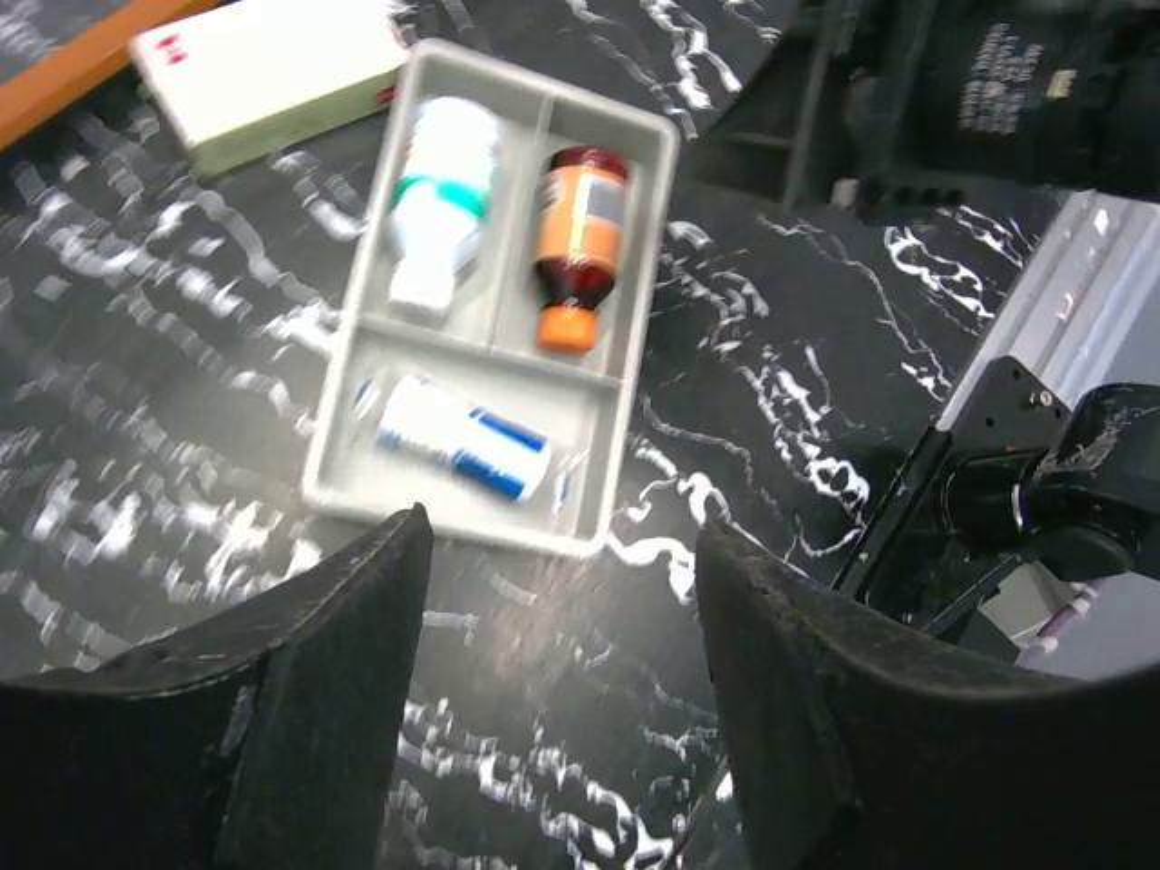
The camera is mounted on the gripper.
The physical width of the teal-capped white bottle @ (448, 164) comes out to 43 mm.
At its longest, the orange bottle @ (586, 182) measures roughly 103 mm.
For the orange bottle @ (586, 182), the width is 40 mm.
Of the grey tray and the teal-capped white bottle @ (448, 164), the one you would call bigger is the grey tray.
